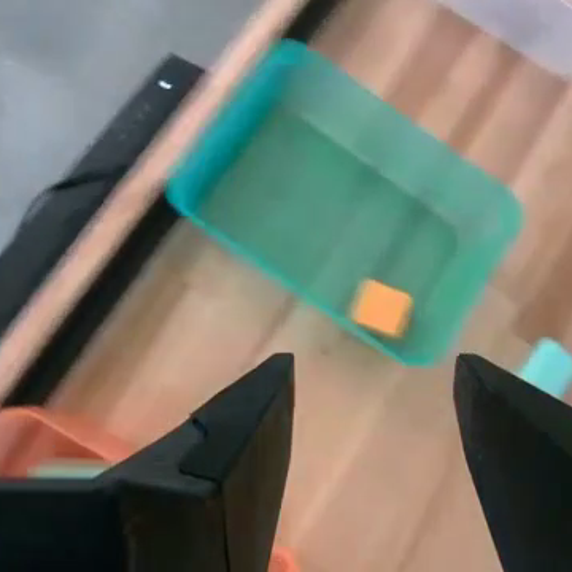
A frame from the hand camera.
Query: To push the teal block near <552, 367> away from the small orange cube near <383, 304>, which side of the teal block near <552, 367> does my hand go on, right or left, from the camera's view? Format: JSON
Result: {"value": "left"}
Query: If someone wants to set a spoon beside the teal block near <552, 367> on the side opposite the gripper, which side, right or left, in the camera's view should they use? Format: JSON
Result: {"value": "right"}
